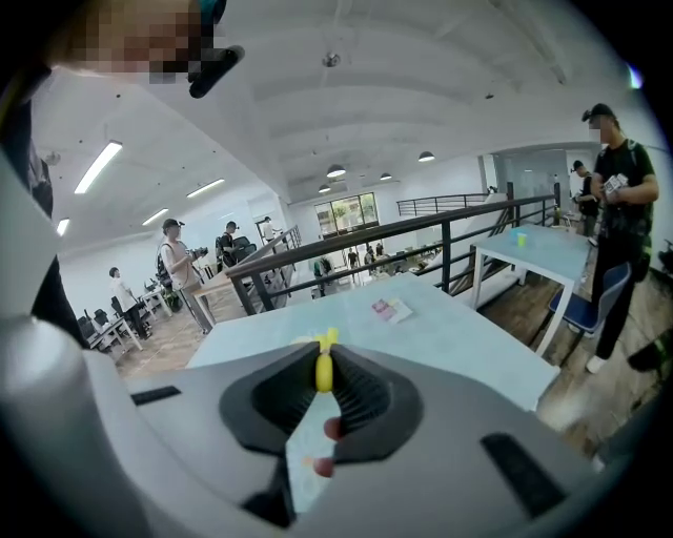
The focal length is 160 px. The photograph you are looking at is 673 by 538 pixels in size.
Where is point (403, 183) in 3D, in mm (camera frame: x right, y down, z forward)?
(3506, -3947, 6478)

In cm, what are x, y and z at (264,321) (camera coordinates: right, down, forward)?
(-32.4, 27.2, 76.1)

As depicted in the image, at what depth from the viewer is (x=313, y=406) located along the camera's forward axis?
336 mm

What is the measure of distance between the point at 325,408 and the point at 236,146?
2175 mm

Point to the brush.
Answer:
[324, 371]

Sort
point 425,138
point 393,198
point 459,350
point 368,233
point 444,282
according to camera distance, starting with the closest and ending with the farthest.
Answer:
1. point 459,350
2. point 368,233
3. point 444,282
4. point 425,138
5. point 393,198

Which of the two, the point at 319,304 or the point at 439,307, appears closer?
the point at 439,307

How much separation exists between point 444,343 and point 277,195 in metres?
5.306

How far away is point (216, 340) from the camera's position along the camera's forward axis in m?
0.663

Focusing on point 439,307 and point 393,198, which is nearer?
point 439,307

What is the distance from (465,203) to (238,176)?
23.988ft

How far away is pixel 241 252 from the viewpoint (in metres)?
2.660

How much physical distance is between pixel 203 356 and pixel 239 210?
16.722ft

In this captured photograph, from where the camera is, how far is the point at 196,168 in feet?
10.485

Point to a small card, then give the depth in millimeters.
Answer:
(391, 308), 590 millimeters

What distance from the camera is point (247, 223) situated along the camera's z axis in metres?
4.719

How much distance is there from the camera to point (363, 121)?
3359 mm

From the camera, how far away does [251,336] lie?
65.3cm

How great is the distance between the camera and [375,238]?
945mm
